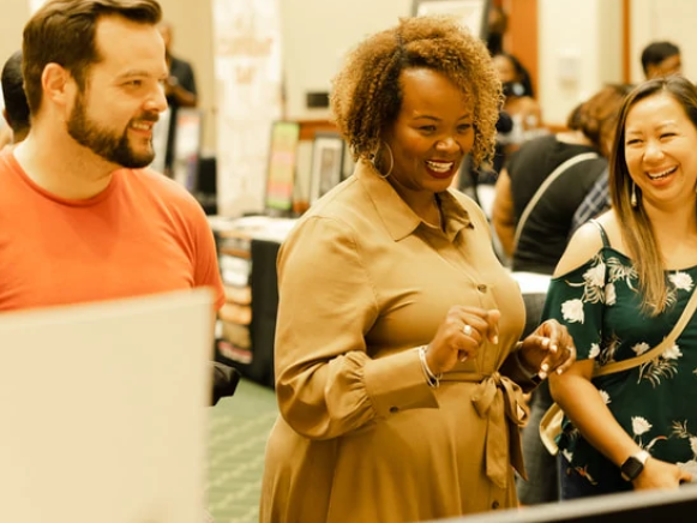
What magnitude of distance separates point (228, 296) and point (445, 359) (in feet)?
15.3

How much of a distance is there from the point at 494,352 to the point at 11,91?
1.38 m

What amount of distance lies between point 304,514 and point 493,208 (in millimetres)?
3175

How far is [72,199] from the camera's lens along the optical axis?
211cm

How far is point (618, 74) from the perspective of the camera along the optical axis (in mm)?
9789

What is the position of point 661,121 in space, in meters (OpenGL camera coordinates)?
(0.62, 0.28, -2.62)

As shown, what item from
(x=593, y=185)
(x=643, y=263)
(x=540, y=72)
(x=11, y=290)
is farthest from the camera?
(x=540, y=72)

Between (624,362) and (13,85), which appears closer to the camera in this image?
(624,362)

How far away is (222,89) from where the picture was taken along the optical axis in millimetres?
7362

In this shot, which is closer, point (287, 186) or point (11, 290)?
point (11, 290)

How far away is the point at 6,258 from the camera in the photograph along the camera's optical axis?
2002mm

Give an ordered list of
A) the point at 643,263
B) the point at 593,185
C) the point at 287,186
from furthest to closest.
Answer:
the point at 287,186
the point at 593,185
the point at 643,263

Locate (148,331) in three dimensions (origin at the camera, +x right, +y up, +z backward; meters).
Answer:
(-0.16, -0.06, -1.06)

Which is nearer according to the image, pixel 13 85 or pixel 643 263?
pixel 643 263

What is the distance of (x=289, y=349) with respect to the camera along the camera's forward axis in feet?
7.12

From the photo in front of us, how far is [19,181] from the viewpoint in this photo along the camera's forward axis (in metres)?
2.09

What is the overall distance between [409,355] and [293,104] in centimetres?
985

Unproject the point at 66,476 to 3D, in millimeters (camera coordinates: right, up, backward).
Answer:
(-225, -172, -1053)

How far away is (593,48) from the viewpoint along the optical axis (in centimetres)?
971

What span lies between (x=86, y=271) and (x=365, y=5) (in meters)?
9.68

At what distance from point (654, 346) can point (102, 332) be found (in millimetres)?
1698

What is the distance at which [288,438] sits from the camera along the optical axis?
2.27 meters

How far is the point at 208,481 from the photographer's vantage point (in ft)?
16.7
